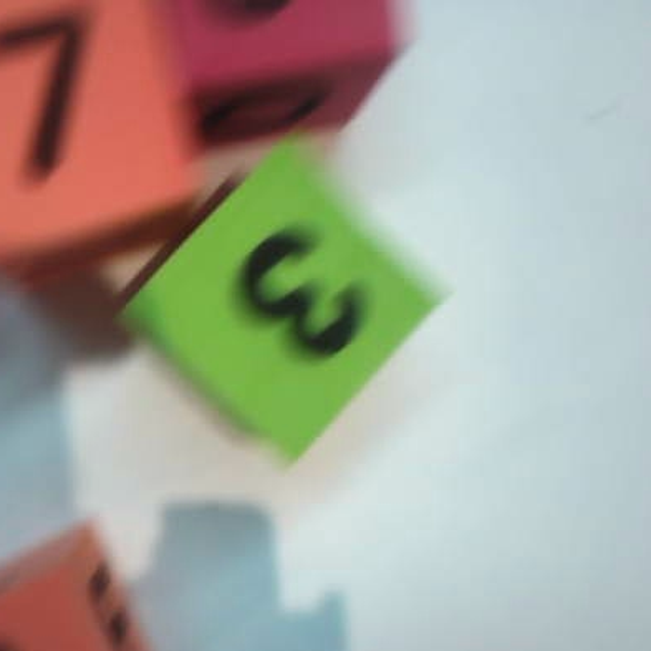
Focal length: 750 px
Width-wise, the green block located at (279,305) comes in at 49 mm.
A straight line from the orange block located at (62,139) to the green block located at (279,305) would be 57 mm long.
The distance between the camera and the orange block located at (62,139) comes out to 156 mm.
